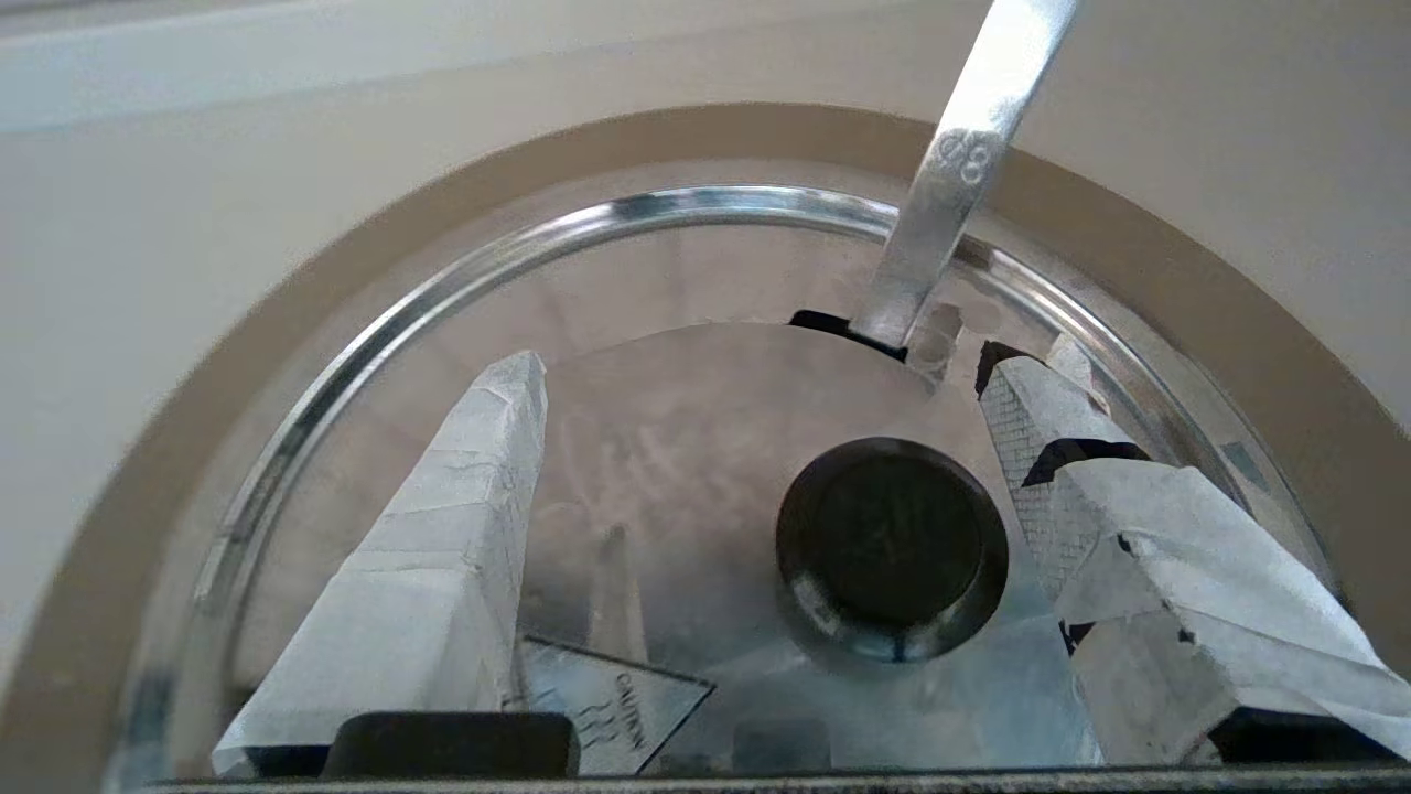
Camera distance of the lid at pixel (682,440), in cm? 17.8 centimeters or so.
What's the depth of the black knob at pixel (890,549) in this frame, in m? Looks like 0.148 meters.
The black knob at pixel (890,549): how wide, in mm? Roughly 48 millimeters.
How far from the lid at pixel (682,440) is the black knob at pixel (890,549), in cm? 5.8 centimeters
